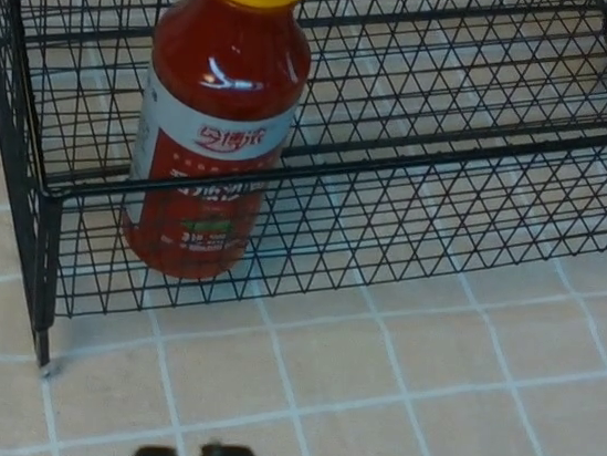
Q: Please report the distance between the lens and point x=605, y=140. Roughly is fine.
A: 387 mm.
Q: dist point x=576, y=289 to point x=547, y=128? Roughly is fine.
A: 99 mm.
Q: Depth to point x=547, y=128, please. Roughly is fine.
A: 534 mm.
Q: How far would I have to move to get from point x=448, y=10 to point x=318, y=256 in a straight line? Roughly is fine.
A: 194 mm.
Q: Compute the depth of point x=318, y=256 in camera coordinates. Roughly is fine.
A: 449 mm.
